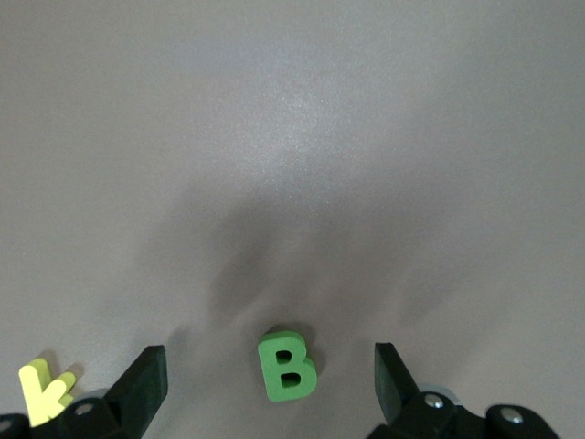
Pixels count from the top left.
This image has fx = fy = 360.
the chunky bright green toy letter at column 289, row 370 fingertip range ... 0.5 in.
